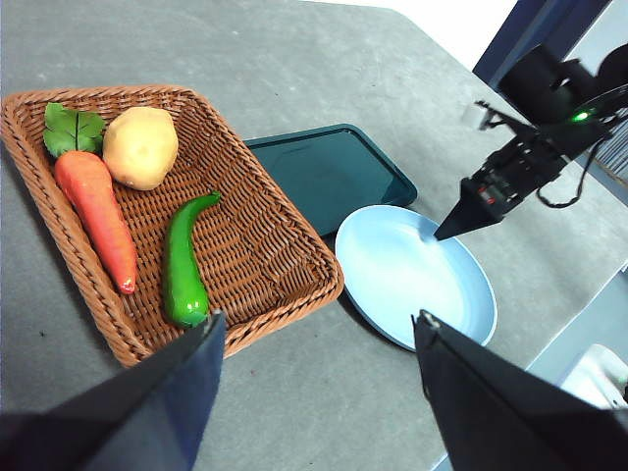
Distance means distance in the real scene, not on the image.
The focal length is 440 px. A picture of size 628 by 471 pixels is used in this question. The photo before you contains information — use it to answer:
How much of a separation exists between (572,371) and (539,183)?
243mm

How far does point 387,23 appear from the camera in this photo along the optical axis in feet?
3.383

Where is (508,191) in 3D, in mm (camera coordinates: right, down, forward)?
(187, -44, 446)

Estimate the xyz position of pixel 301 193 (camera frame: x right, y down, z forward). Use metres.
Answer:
(-0.023, -0.051, 0.530)

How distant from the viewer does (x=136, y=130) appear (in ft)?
1.302

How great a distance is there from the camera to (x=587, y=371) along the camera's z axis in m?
0.526

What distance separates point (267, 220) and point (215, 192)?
0.228 feet

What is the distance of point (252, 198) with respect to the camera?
1.424ft

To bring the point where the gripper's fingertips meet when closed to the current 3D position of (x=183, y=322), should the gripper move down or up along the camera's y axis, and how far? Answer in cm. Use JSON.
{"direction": "down", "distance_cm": 3.8}

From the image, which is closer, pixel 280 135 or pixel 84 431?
pixel 84 431

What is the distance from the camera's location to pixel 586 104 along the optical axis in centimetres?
38.6

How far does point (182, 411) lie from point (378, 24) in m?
1.059

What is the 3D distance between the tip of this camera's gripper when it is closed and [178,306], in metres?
0.228

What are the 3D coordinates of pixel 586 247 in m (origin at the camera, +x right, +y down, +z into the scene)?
(0.423, 0.019, 0.717)

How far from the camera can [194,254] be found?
1.322 feet

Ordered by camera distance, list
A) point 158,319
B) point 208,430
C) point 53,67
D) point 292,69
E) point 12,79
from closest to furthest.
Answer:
point 208,430, point 158,319, point 12,79, point 53,67, point 292,69

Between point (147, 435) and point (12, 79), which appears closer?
point (147, 435)

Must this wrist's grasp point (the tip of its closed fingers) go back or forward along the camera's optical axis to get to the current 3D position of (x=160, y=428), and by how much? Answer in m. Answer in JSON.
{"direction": "back", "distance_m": 0.044}

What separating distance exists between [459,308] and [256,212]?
25.9cm

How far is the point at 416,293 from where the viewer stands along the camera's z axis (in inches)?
19.72

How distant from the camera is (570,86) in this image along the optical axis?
40.0 cm

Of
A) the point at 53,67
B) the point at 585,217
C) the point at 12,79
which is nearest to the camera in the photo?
the point at 12,79

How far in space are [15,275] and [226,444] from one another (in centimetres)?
20.6

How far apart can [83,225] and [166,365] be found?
0.309m

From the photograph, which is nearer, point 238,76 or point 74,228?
point 74,228

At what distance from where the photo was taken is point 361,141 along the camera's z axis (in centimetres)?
65.6

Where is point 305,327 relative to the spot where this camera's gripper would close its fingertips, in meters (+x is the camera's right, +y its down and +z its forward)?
(-0.015, 0.058, 0.283)
